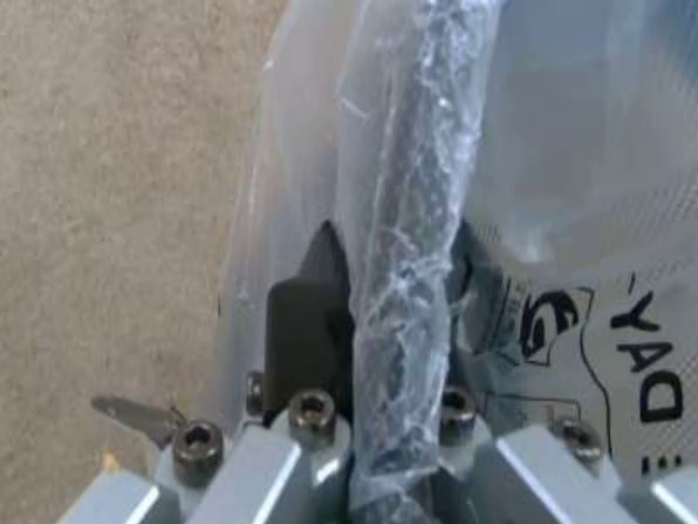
Point (x=257, y=494) closer than point (x=70, y=68)?
Answer: Yes.
Checking: how far is point (x=618, y=58) from my camera right now (millimetres)? Tell me briefly.
Answer: That's 222 mm.
Tell me how far into the scene point (x=33, y=514) sits, measured from the camera. I need it in millimetres. Tell me briefly.
Answer: It's roughly 361 mm from the lens.
Estimate depth: point (x=164, y=270). I need it in millimetres. Tell me briefly.
Answer: Around 424 mm.
Measure how much further back point (x=22, y=230) is relative to point (x=384, y=476). I need it in millimetres. Tell me briefly.
Answer: 293 mm behind.
distance from point (x=70, y=68) to point (x=22, y=230) (millimetres)? Tell me briefly.
Answer: Just about 105 mm.
